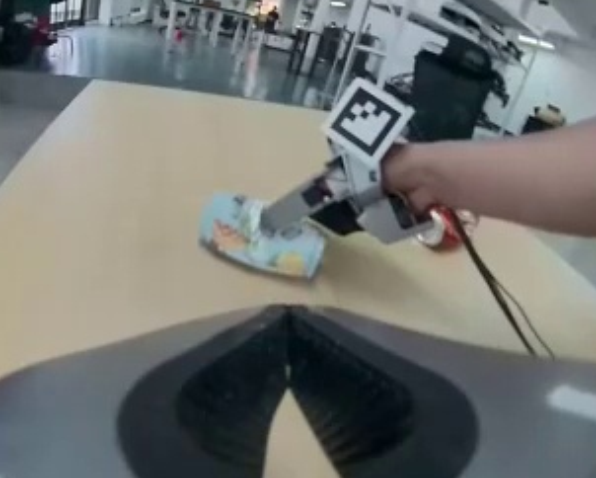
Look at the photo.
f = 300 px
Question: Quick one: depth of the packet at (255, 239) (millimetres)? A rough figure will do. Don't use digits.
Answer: three hundred fifty-four millimetres

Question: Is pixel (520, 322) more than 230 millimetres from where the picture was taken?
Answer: yes

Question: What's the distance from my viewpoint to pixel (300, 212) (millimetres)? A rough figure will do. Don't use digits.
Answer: three hundred thirty-eight millimetres

